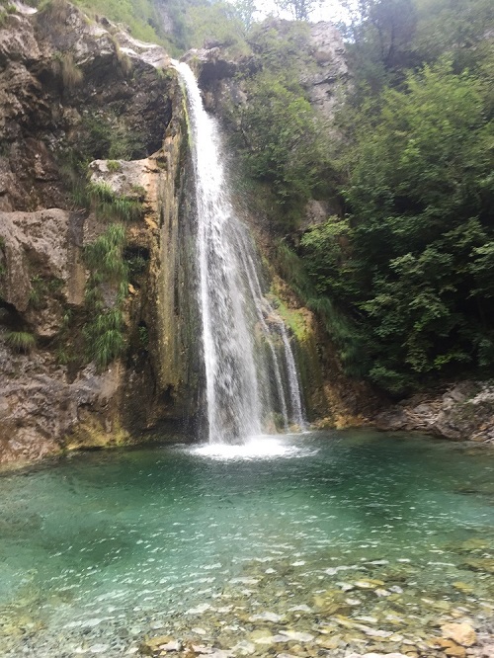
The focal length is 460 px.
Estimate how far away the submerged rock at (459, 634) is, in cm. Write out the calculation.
Edge pixels: (441, 634), (476, 634)
Physical span ≈ 24.3 cm
Span in pixels = 476 − 441 = 35 px
Depth = focal length × physical span / span in pixels = 460 × 24.3 / 35 = 319.4 cm
